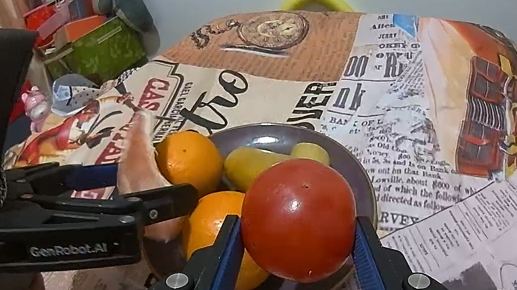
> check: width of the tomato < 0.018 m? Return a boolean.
false
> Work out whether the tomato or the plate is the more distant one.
the plate
